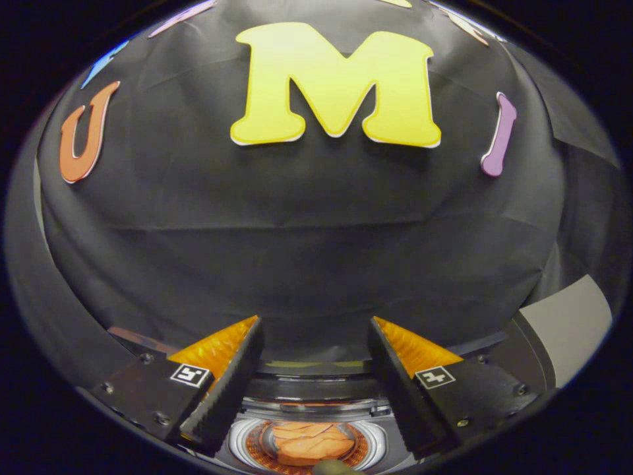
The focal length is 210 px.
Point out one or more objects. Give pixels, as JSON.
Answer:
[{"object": "washing machine", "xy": [315, 396]}]

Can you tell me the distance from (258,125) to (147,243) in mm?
383

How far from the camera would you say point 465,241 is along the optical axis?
460 millimetres

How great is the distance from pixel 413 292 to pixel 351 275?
218 mm

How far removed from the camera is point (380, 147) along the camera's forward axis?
1.054ft

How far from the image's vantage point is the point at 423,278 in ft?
1.67

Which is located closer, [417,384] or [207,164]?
[417,384]

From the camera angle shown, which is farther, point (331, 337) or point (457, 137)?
point (331, 337)

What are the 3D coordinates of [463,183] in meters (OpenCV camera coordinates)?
(0.321, -0.137, 0.369)

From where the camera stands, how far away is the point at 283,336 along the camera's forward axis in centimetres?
58.4

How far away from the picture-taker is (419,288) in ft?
1.74

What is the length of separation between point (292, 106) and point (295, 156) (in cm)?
9.8

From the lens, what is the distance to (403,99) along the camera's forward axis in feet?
0.86

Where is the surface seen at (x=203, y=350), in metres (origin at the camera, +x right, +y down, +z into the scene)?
(-0.063, 0.072, 0.089)

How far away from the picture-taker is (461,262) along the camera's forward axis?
49.8 centimetres

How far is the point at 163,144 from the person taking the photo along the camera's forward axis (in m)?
0.27

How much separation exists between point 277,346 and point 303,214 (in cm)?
52.9

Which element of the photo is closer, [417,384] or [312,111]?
[417,384]
